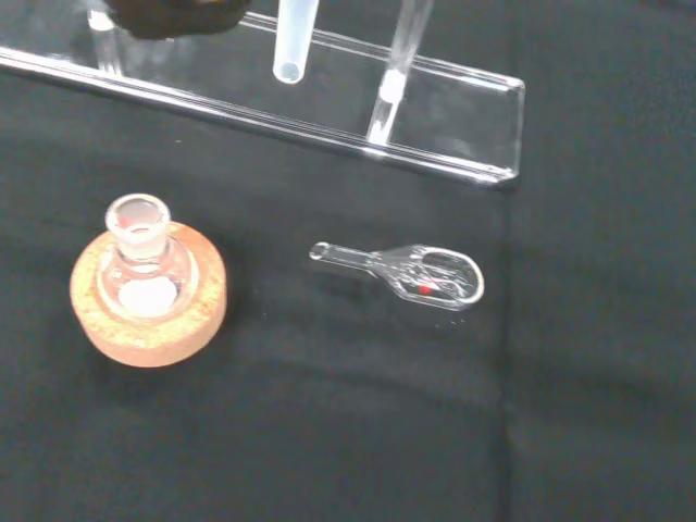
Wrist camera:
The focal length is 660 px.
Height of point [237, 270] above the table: 0.0 cm
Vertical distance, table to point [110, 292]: 3.2 cm
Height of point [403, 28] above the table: 5.2 cm
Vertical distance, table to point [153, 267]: 4.8 cm
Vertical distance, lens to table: 35.8 cm
